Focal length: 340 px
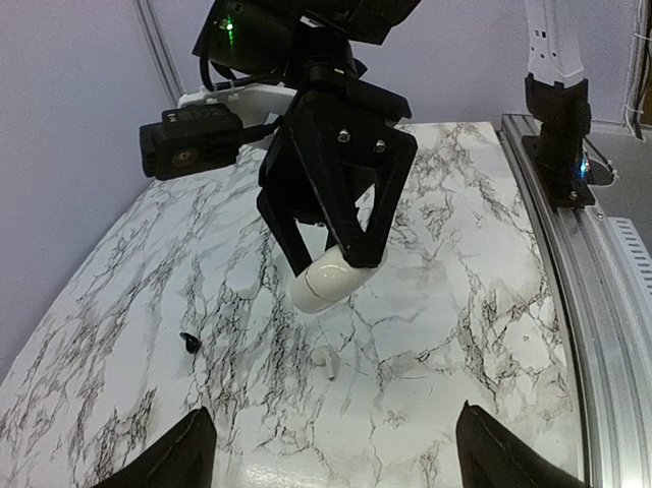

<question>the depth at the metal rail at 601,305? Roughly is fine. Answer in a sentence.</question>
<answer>The distance from the camera to the metal rail at 601,305 is 10 inches.</answer>
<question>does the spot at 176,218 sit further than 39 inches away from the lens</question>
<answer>No</answer>
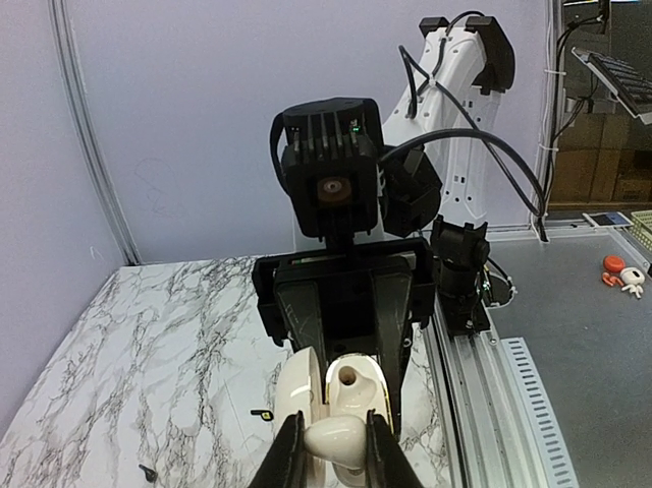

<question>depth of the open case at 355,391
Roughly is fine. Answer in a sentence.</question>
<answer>The open case at 355,391 has a depth from the camera of 5 inches.</answer>
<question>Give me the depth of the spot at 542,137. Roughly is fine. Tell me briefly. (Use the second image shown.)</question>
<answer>The spot at 542,137 sits 23 inches from the camera.</answer>
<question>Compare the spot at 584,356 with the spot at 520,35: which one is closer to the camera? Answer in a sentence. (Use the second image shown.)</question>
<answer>Out of the spot at 584,356 and the spot at 520,35, closest to the camera is the spot at 584,356.</answer>
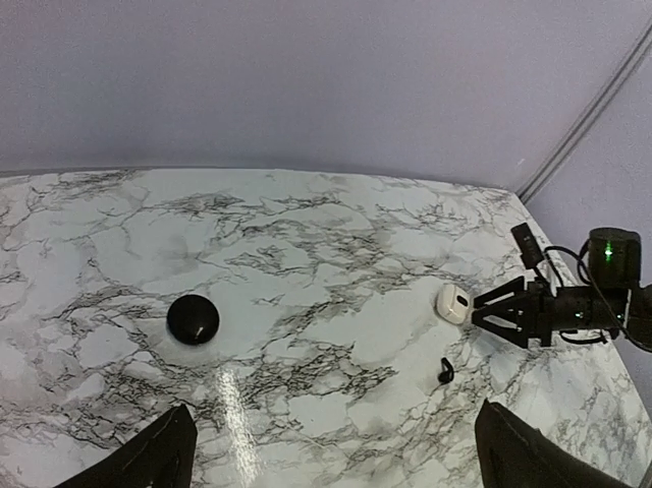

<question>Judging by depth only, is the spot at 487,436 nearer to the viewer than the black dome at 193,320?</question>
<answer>Yes</answer>
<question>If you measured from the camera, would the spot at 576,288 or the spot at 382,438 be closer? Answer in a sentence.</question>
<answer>In the depth comparison of the spot at 576,288 and the spot at 382,438, the closer one is the spot at 382,438.</answer>
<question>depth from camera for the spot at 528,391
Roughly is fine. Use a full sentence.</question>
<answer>The distance between the camera and the spot at 528,391 comes out to 15 inches.</answer>
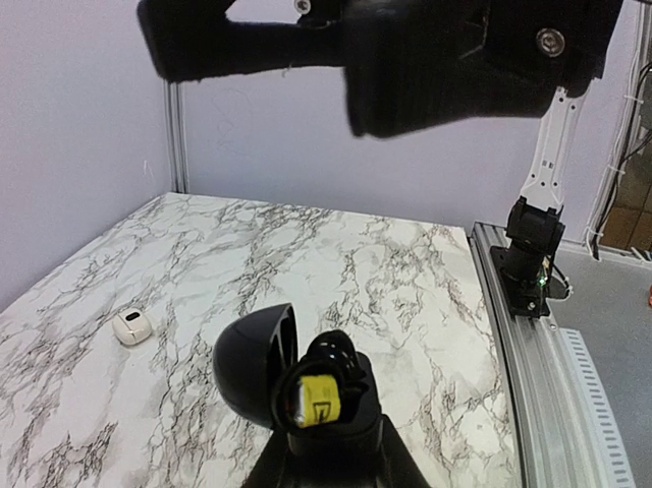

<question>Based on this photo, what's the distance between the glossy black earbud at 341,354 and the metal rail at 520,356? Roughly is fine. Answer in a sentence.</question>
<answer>The metal rail at 520,356 lies at a distance from the glossy black earbud at 341,354 of about 15 inches.</answer>
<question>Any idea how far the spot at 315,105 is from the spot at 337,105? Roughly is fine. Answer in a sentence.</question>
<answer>The segment joining the spot at 315,105 and the spot at 337,105 has a length of 2 inches.</answer>
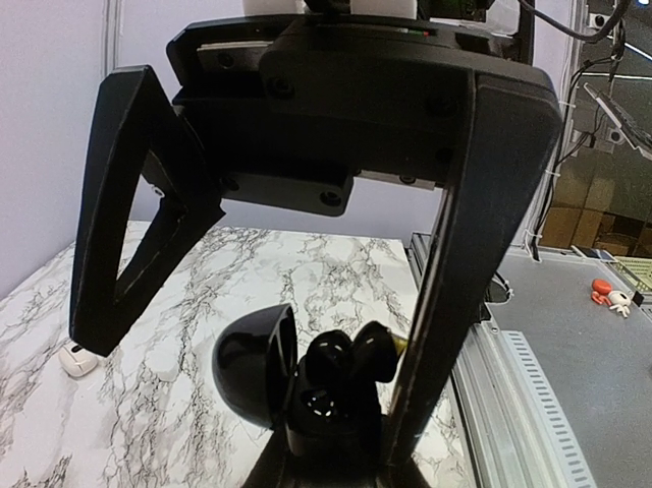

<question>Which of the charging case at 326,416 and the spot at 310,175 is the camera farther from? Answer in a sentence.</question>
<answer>Of the pair the charging case at 326,416 and the spot at 310,175, the one farther out is the spot at 310,175.</answer>
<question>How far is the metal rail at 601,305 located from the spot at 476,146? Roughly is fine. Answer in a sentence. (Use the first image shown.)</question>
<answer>Measured in 3D, the distance from the metal rail at 601,305 to the spot at 476,146 is 13 inches.</answer>
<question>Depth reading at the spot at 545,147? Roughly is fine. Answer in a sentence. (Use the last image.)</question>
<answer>The spot at 545,147 has a depth from the camera of 2 inches.</answer>
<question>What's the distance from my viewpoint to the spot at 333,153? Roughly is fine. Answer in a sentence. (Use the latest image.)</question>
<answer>The spot at 333,153 lies at roughly 4 inches from the camera.</answer>
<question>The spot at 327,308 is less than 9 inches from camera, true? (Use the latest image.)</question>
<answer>No</answer>
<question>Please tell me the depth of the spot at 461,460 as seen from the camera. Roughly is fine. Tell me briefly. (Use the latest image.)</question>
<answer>The camera depth at the spot at 461,460 is 11 inches.</answer>
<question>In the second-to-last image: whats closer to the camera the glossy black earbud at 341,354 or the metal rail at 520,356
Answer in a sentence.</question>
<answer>From the camera's viewpoint, the closer of the glossy black earbud at 341,354 and the metal rail at 520,356 is the glossy black earbud.</answer>
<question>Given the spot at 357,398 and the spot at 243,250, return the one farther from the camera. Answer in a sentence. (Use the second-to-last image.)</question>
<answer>For the spot at 357,398 versus the spot at 243,250, the deeper object is the spot at 243,250.</answer>
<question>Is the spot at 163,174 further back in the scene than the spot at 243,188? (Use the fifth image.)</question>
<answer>No</answer>
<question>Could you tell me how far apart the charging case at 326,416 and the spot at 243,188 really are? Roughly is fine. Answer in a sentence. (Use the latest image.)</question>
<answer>The real-world distance between the charging case at 326,416 and the spot at 243,188 is approximately 3 inches.</answer>
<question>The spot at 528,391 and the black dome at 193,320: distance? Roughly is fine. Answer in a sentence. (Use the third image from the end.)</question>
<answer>In the real scene, the spot at 528,391 and the black dome at 193,320 are separated by 17 inches, point to point.</answer>
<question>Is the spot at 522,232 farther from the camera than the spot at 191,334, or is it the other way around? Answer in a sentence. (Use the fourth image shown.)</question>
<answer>Of the spot at 522,232 and the spot at 191,334, the one sitting further away is the spot at 522,232.</answer>
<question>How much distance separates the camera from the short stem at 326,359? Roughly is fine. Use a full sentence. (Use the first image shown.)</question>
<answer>The distance between the camera and the short stem at 326,359 comes out to 11 inches.</answer>
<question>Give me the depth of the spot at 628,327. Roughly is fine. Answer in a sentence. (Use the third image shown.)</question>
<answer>Along the camera's viewing axis, the spot at 628,327 is 11 inches out.</answer>
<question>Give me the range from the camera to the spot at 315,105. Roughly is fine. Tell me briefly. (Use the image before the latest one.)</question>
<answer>The spot at 315,105 sits 27 inches from the camera.</answer>
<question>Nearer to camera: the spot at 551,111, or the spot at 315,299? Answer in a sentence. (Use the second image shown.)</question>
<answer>For the spot at 551,111 versus the spot at 315,299, closer to the camera is the spot at 315,299.</answer>
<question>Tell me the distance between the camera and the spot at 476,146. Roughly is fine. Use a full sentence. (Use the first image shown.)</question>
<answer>The distance between the camera and the spot at 476,146 comes out to 20 inches.</answer>
